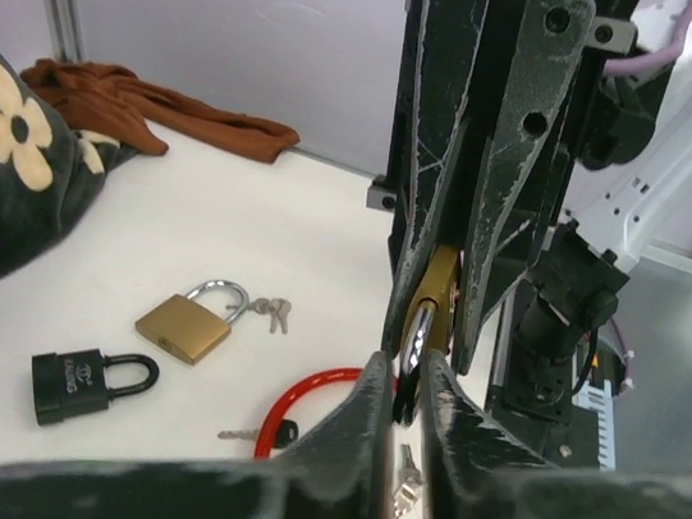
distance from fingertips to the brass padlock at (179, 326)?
16.0 inches
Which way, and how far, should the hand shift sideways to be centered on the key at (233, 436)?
left: 5.8 inches
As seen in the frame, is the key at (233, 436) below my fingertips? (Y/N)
Y
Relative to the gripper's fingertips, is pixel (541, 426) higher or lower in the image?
lower
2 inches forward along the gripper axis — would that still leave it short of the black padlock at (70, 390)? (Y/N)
Y
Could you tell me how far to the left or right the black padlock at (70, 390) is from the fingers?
left: 10.2 inches
